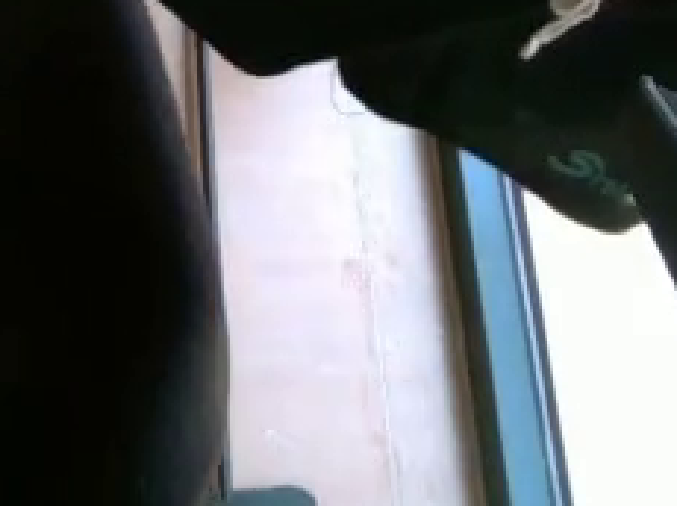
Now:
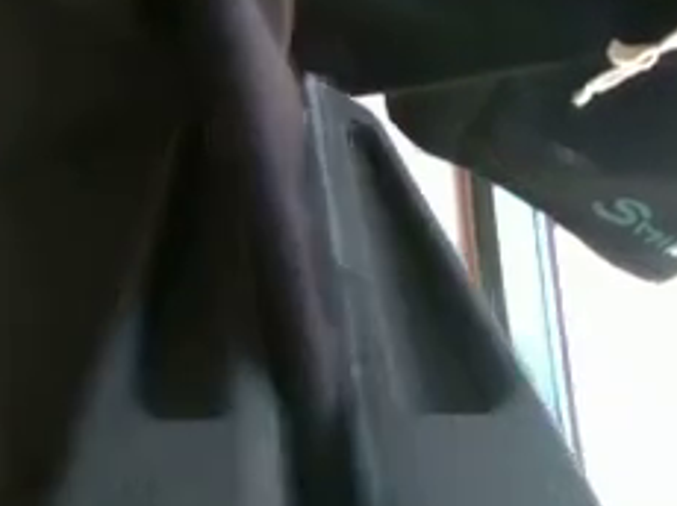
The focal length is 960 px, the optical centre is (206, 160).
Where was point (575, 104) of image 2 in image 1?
[522, 58]
